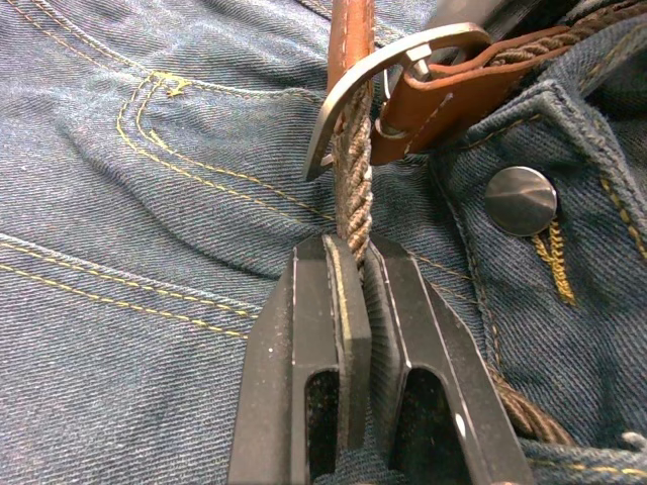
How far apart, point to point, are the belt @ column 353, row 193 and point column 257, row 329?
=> 1.3 inches.
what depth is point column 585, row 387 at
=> 3.1 inches.
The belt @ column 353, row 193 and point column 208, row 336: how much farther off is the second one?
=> 0.9 inches.
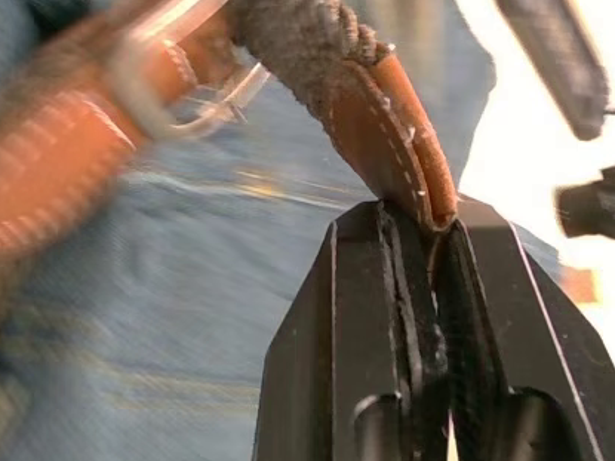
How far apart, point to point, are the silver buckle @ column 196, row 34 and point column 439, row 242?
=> 1.9 inches.
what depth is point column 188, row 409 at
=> 7.3 inches.
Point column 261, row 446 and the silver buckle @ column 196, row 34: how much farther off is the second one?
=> 1.2 inches.
